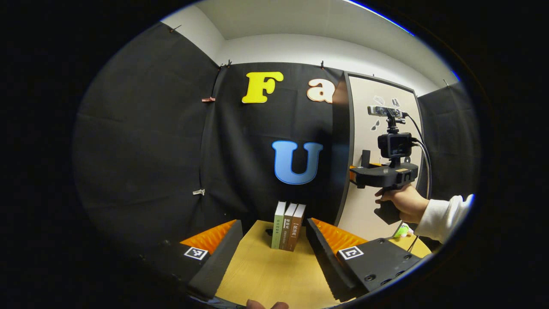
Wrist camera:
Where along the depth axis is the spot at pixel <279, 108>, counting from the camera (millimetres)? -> Roughly 863 millimetres.
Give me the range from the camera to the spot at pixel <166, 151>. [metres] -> Looks like 0.511 metres.
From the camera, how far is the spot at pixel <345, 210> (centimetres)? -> 42.1 centimetres or so.
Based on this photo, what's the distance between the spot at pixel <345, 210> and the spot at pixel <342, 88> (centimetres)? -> Somewhere around 55.5 centimetres.
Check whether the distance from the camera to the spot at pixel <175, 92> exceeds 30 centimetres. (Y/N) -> Y.
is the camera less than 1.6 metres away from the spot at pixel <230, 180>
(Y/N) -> Y.
